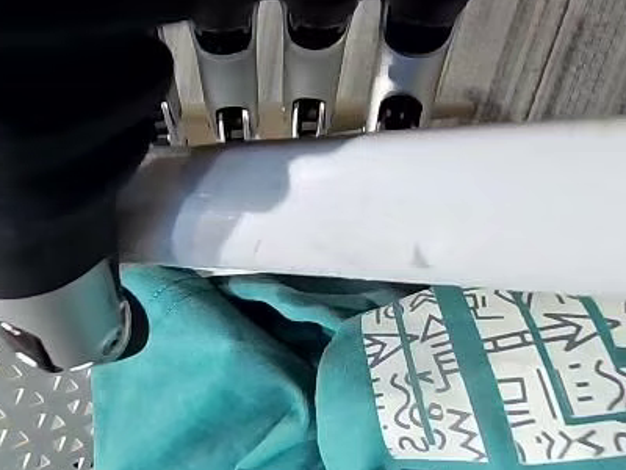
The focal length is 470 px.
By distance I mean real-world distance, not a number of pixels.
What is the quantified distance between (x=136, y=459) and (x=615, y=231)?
6.00 inches

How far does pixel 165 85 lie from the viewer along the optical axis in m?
0.061

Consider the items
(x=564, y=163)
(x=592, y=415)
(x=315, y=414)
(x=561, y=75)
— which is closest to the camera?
(x=564, y=163)

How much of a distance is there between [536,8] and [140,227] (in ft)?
1.974

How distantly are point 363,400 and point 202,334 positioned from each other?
0.056m

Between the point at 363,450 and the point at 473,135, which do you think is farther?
the point at 363,450

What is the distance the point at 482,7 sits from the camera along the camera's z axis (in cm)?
59.3

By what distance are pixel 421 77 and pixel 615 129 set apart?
0.048m

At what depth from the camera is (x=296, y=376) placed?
0.140 meters

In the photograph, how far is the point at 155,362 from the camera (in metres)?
0.156

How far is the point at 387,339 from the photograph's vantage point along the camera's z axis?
0.125m

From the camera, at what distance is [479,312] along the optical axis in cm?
12.2

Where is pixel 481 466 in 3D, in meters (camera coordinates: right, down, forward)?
(0.036, 0.050, 0.107)

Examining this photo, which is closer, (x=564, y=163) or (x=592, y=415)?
(x=564, y=163)

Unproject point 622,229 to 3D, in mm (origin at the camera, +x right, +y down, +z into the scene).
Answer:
(45, -1, 72)

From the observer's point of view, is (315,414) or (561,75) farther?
(561,75)

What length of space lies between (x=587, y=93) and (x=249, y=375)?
1.739 ft

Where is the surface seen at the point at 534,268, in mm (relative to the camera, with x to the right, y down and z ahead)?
(35, 5, 77)

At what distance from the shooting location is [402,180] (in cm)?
7.8

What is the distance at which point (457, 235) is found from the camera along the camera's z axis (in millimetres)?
77

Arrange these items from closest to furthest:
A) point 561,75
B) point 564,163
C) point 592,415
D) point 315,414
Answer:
point 564,163
point 592,415
point 315,414
point 561,75

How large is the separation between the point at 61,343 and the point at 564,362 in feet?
0.333

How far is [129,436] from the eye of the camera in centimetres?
15.9
